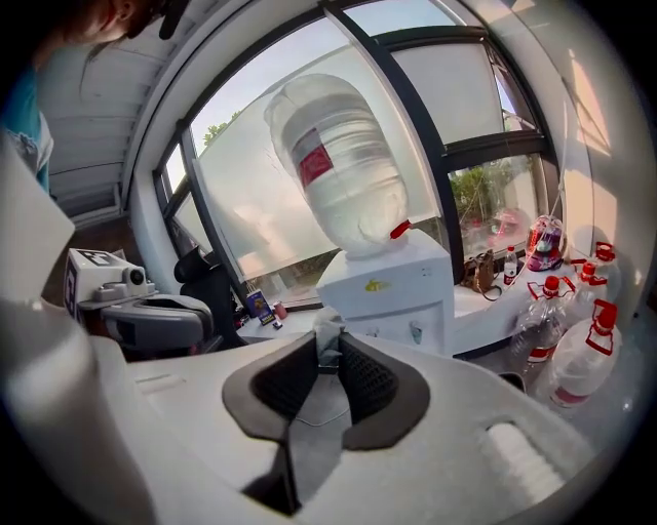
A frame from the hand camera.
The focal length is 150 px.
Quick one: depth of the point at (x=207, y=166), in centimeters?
104.2 cm, roughly.
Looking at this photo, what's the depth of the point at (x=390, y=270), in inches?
Approximately 11.1 in.
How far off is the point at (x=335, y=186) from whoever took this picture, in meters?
About 0.292 m.
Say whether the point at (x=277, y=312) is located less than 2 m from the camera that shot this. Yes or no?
yes
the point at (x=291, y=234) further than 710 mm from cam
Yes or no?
yes
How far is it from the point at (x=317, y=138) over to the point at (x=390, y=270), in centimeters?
approx 29.7 cm
